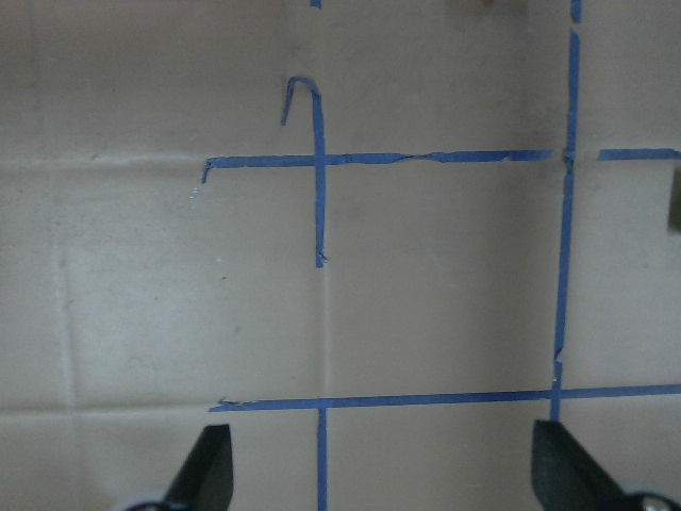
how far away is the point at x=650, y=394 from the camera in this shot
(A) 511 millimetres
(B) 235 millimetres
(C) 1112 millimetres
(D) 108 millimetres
A
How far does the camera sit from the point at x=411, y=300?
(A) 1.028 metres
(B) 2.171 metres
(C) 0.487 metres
C
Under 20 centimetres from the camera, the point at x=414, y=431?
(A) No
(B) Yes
A
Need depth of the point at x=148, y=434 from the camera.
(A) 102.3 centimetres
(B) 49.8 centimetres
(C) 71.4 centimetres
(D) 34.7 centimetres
B
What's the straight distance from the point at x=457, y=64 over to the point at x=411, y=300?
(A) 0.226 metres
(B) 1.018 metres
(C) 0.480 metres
A
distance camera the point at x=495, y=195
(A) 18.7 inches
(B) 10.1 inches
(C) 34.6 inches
A
